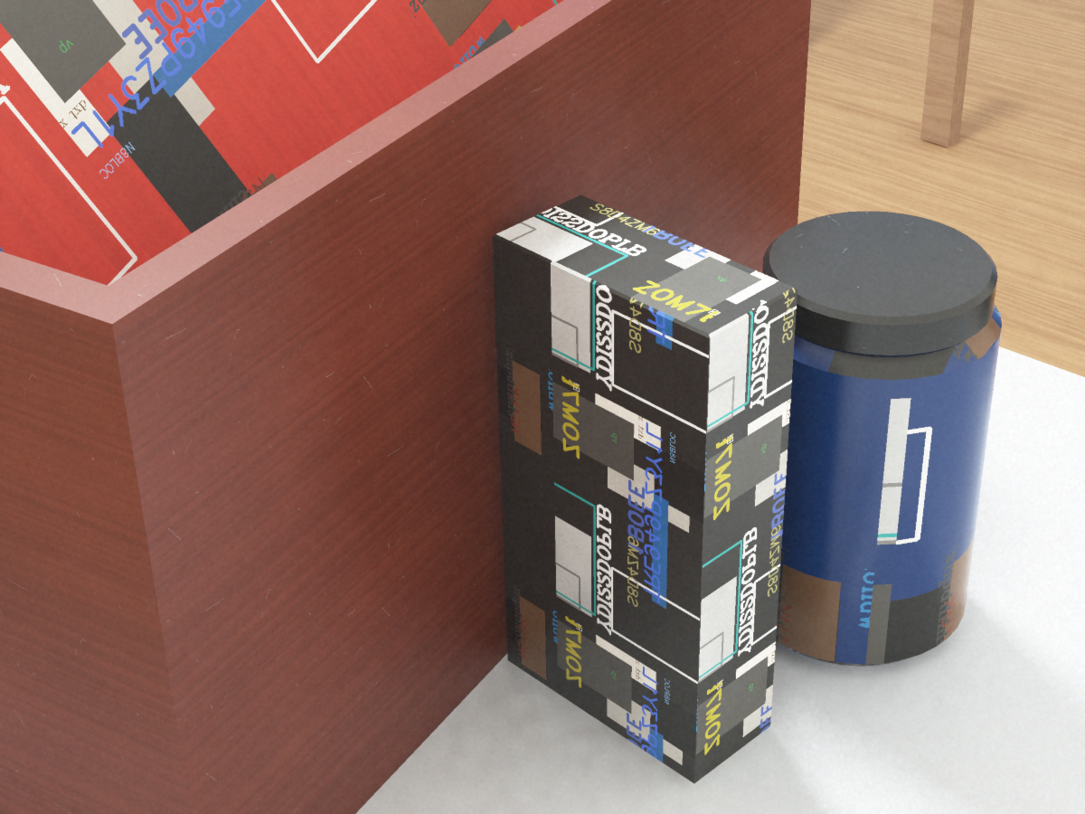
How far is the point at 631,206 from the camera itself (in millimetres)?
676

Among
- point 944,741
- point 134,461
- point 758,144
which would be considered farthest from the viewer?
point 758,144

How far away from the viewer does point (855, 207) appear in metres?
2.525

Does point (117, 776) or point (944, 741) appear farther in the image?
point (944, 741)

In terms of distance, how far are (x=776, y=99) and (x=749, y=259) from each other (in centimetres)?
6.6

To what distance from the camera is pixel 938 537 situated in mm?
648

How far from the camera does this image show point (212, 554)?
51.3cm

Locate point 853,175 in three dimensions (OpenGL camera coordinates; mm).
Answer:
(422, 314, -2604)

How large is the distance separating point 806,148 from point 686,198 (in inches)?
79.08

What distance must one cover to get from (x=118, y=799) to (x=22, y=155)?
194mm

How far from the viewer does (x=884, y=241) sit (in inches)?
25.25

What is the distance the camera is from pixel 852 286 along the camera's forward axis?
2.023 ft

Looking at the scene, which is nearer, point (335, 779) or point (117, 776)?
point (117, 776)

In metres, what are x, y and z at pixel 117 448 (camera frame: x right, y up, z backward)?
(-0.105, -0.010, -0.474)

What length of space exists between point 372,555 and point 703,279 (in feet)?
0.431

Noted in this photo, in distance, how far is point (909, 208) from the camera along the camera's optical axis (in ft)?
8.267

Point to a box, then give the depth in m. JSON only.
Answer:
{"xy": [643, 476], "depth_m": 0.584}

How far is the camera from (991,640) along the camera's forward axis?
688 millimetres
